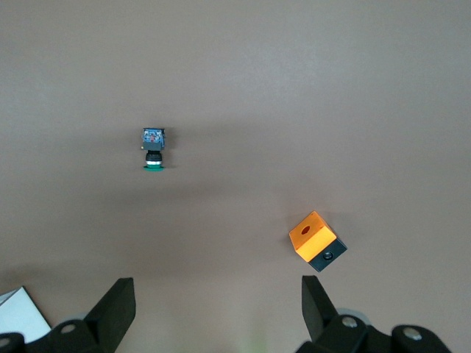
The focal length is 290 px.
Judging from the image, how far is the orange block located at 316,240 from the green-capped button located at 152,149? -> roughly 13 inches
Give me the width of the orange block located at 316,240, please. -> roughly 4 inches
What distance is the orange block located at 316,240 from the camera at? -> roughly 20 inches
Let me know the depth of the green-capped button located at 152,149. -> roughly 20 inches
